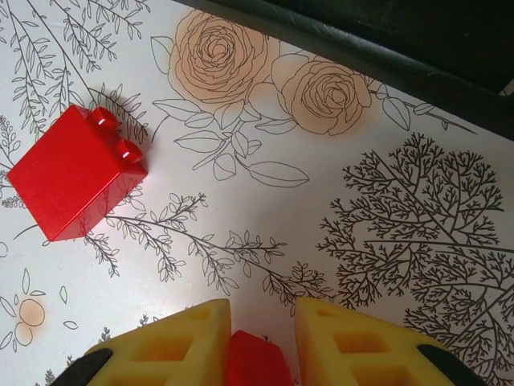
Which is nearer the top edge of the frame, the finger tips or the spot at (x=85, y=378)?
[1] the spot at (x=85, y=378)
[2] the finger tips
2

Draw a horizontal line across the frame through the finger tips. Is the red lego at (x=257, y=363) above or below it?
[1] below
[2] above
1

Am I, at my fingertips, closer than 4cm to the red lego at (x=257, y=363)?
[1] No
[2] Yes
2

